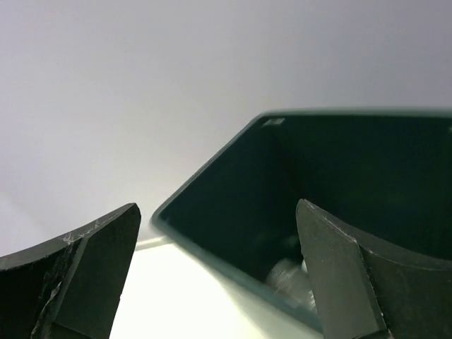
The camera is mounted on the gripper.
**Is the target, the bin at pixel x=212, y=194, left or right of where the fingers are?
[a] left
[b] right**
[a]

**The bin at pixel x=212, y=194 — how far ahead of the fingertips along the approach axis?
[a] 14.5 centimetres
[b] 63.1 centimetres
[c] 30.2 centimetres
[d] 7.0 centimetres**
[a]

